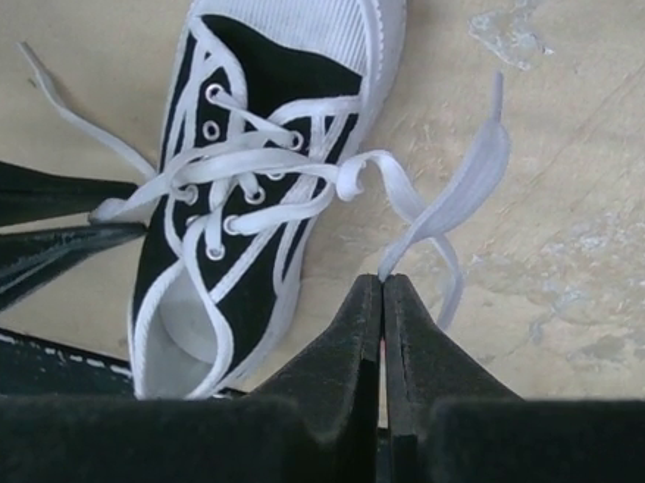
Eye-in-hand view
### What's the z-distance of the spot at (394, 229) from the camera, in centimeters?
approximately 32.7 cm

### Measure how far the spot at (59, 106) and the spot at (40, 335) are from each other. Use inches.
approximately 7.1 in

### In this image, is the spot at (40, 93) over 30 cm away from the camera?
yep

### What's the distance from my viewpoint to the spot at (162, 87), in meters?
approximately 0.333 m

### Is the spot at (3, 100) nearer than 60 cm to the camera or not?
yep

